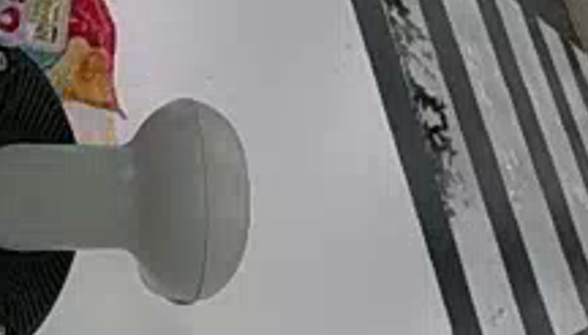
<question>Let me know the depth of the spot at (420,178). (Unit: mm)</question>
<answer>Estimated at 2306 mm.</answer>
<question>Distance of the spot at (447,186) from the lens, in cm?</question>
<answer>246.5 cm, roughly.</answer>
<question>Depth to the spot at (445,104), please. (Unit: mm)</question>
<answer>About 2753 mm.</answer>
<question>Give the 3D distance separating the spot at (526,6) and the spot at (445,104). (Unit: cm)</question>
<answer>Close to 236.9 cm.</answer>
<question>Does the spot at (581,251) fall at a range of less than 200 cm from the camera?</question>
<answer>no</answer>
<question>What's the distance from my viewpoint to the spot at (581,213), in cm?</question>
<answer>Estimated at 379.2 cm.</answer>
